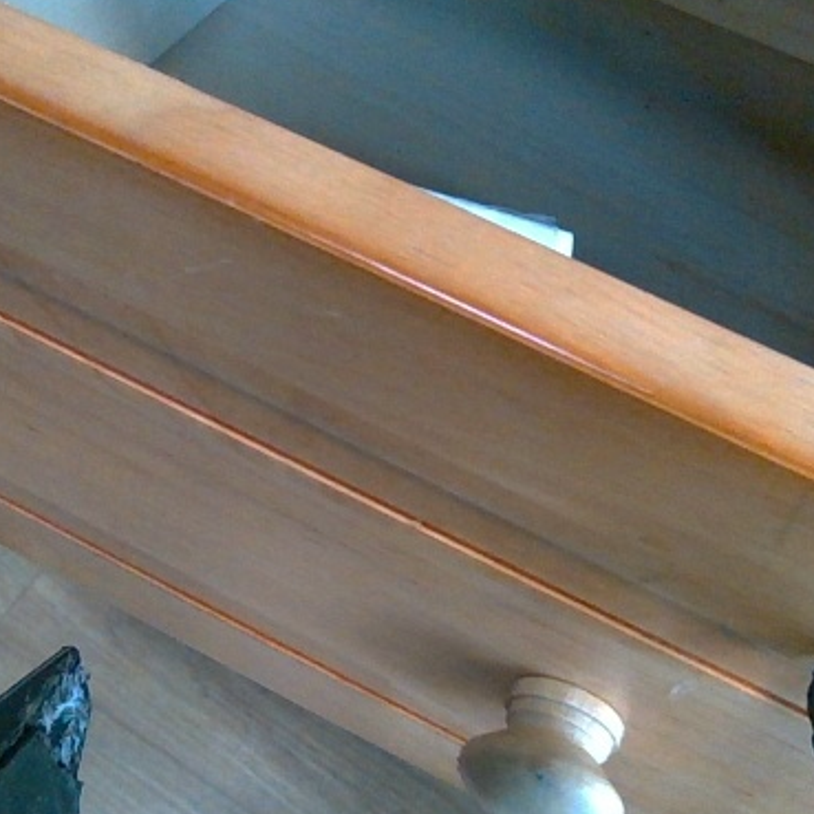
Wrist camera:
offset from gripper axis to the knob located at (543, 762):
Right by 16 mm, down by 21 mm.
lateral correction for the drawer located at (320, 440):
Left.
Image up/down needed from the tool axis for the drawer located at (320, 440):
Up.
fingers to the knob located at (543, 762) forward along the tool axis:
5 mm.
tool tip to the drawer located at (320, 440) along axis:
20 mm.
